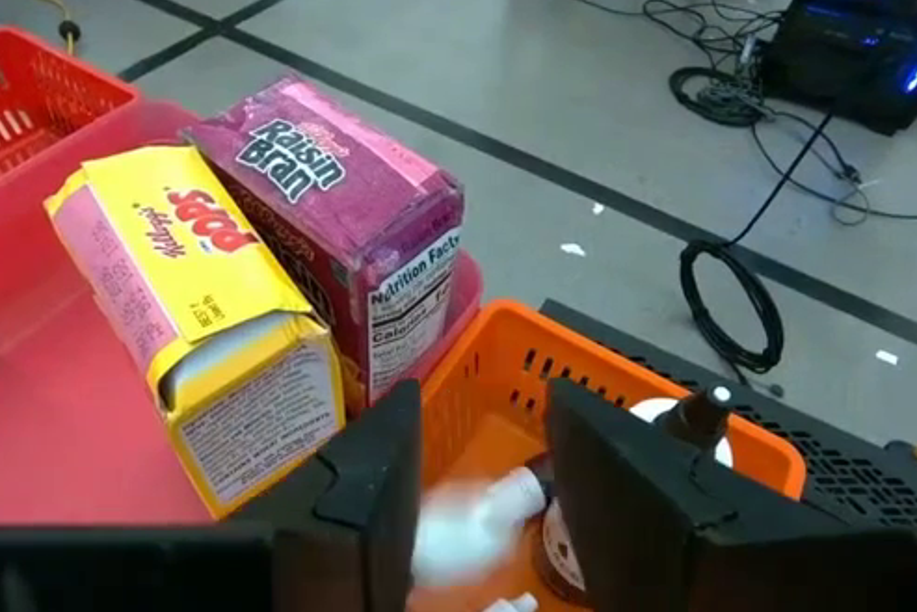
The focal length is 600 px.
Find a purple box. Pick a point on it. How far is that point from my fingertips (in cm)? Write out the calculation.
Where the fingertips would meet: pixel (482, 403), depth ~ 10.9 cm
Purple box: pixel (356, 212), depth ~ 14.6 cm
Forward = object depth - fingertip depth = 14.6 - 10.9 = 3.7 cm
Right of the fingertips ~ -2.7 cm
Down from the fingertips ~ -4.0 cm
Total distance = sqrt(forward**2 + right**2 + down**2) = sqrt(3.7**2 + (-2.7)**2 + (-4.0)**2) = 6.1 cm
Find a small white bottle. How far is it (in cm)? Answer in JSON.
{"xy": [465, 518], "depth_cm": 21.5}
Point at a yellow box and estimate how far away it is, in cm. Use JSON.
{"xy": [207, 315], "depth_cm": 11.8}
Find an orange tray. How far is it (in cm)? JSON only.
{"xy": [521, 358], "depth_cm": 22.4}
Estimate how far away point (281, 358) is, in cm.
12.7
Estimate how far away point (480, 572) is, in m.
0.206
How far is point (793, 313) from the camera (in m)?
1.392
